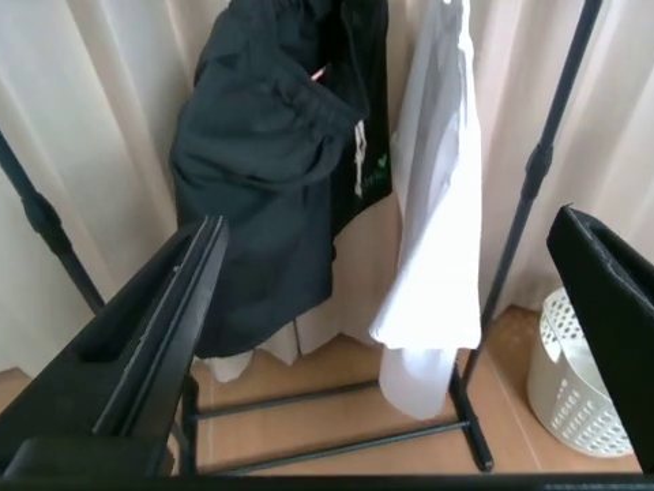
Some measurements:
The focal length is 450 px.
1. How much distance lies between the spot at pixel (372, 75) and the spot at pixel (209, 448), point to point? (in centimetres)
About 105.2 cm.
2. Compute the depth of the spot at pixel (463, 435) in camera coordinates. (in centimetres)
About 115.3 cm.
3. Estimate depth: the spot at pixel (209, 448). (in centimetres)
About 119.1 cm.
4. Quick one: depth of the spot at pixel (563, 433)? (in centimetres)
About 106.8 cm.
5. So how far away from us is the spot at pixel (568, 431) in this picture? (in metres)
About 1.047 m.
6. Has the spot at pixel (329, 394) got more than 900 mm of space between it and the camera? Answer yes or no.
Yes.
